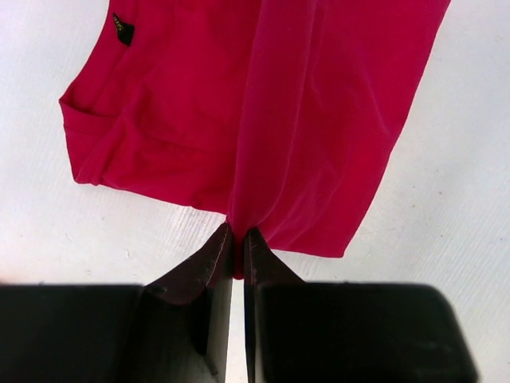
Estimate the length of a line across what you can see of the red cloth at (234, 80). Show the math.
Actual size: about 24.6 cm
Edges: (101, 34), (396, 137)
Apparent size = sqrt((396 - 101)^2 + (137 - 34)^2) = 312 px
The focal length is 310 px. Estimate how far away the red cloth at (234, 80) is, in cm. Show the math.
Distance = focal length * actual size / apparent size = 310 * 24.6 / 312 = 24.4 cm
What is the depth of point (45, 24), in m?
0.25
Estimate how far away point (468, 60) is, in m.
0.25
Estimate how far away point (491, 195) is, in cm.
27.1
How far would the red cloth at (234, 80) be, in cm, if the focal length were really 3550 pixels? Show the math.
Distance = focal length * actual size / apparent size = 3550 * 24.6 / 312 = 279.9 cm
